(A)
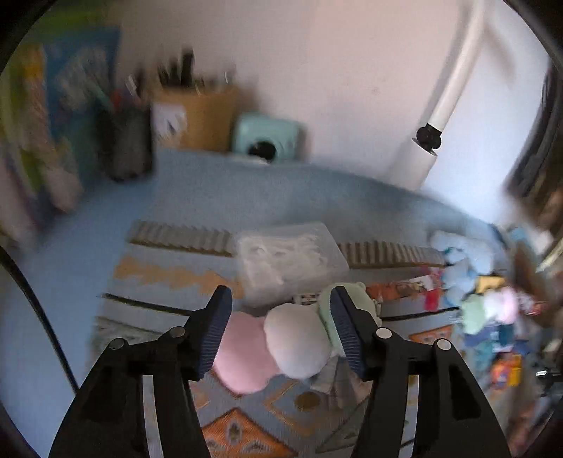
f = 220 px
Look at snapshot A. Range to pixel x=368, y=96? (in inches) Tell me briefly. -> Its depth is about 8.9 in.
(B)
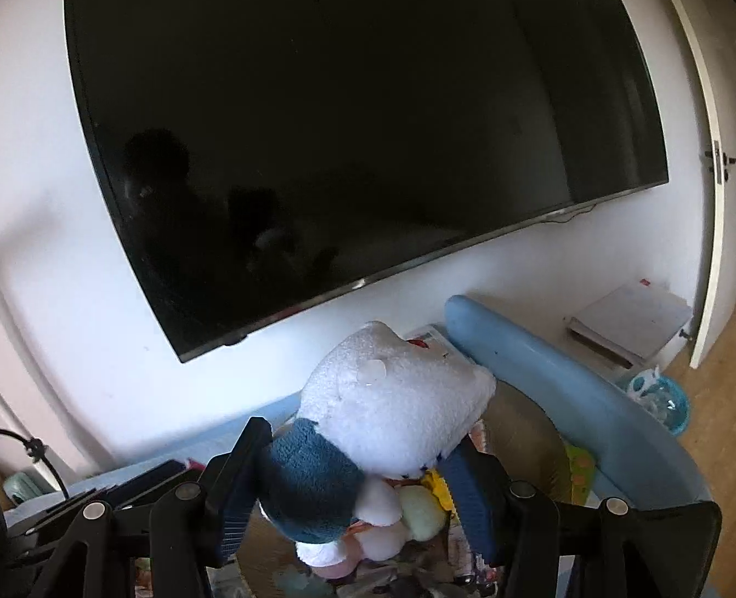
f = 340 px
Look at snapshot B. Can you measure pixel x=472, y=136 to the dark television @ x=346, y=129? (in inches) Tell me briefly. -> 6.1 in or so.
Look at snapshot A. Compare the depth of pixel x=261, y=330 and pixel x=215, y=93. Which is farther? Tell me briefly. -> That's pixel x=215, y=93.
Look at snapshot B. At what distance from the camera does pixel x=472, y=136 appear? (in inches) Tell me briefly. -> Maybe 14.1 in.
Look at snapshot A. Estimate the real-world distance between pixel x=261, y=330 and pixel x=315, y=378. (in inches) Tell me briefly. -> My estimate is 2.0 in.
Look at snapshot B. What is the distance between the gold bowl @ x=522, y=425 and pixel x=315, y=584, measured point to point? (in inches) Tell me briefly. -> They're about 8.4 in apart.
